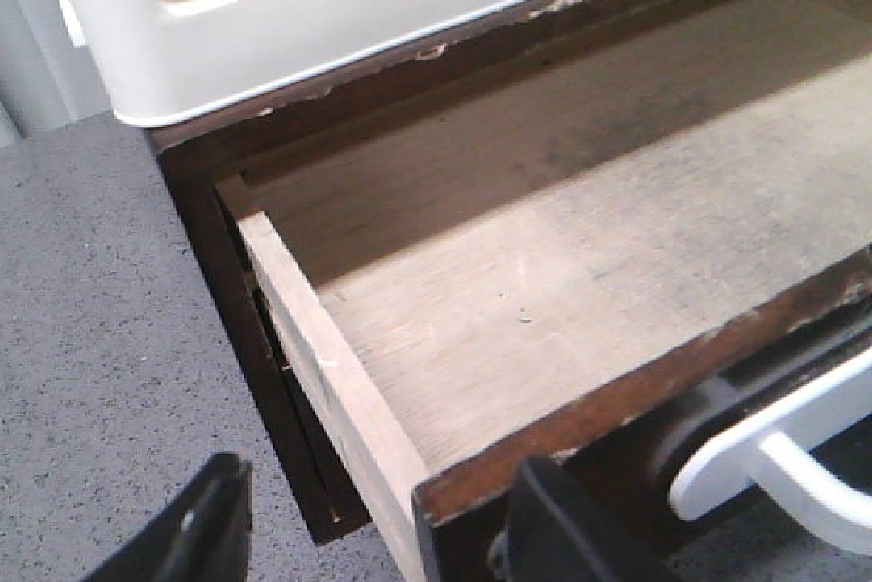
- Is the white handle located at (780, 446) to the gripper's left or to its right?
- Right for the white handle located at (780, 446).
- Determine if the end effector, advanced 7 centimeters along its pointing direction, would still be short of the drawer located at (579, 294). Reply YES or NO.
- YES.
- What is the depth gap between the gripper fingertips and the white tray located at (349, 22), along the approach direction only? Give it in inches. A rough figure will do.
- 5 inches or so.
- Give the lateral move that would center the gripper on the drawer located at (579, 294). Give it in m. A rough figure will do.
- For the drawer located at (579, 294): 0.07 meters right.
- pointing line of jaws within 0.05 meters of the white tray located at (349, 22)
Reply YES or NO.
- NO.
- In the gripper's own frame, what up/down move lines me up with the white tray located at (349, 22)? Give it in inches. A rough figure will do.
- The gripper should go 3 inches up.
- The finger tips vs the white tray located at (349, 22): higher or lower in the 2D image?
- In the 2D image, the finger tips appear lower than the white tray located at (349, 22).
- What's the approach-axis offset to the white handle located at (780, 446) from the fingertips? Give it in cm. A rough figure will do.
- 4 centimeters more.
